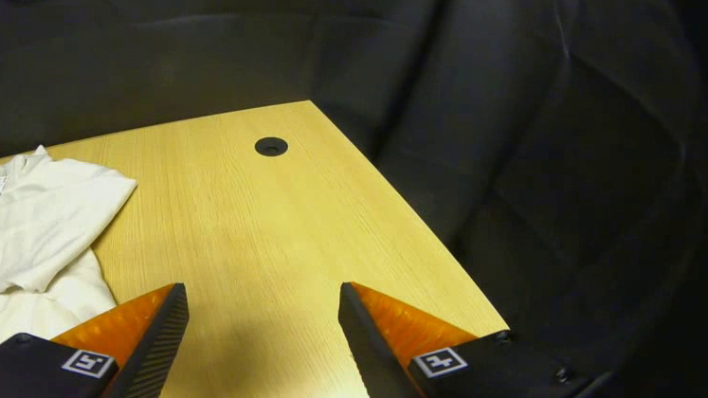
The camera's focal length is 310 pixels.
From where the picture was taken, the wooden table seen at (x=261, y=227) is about 35 centimetres away.
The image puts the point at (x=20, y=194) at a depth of 25 centimetres.
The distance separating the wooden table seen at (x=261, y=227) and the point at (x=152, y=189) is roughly 17 centimetres.
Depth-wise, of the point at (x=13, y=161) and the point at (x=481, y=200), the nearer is the point at (x=13, y=161).
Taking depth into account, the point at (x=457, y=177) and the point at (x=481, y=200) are 9 centimetres apart.
